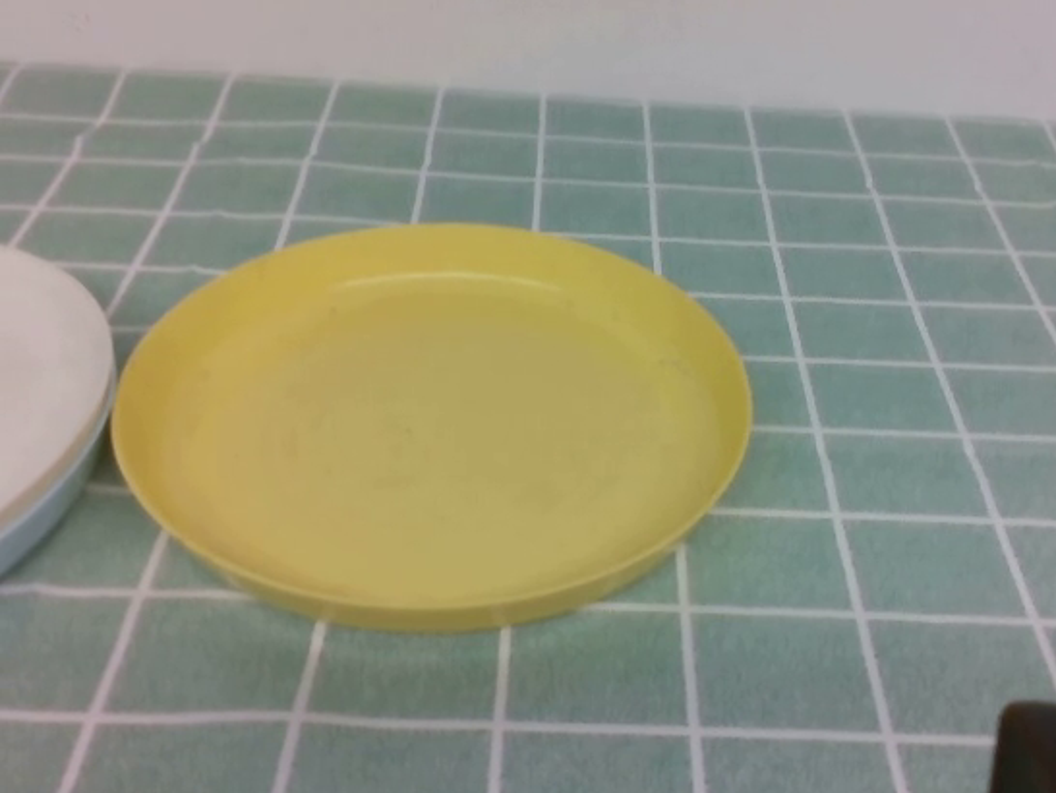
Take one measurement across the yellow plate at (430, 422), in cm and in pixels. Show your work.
Actual span ≈ 19.4 cm
Opposite edges: (113, 428), (749, 428)
Span in pixels = 749 - 113 = 636 px
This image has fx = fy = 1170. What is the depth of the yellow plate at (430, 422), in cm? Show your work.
Depth = focal length × actual span / span in pixels = 1170 × 19.4 / 636 = 35.7 cm
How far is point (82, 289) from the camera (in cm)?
40.1
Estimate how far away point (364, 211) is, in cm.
48.4
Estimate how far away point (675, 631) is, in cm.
32.8
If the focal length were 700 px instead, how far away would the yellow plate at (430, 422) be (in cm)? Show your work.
Depth = focal length × actual span / span in pixels = 700 × 19.4 / 636 = 21.4 cm
